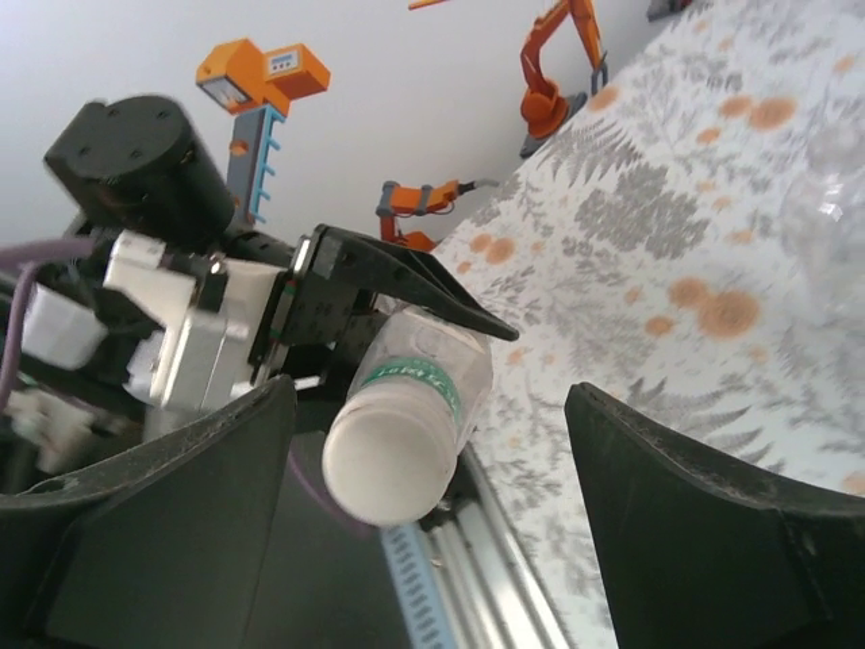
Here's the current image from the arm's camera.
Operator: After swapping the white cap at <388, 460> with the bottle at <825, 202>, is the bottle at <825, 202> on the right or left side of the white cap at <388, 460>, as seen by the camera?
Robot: Left
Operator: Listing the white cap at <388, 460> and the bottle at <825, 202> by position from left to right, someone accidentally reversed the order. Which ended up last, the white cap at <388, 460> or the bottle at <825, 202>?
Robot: The white cap
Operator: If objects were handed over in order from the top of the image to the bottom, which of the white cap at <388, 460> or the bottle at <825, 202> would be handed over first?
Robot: The bottle
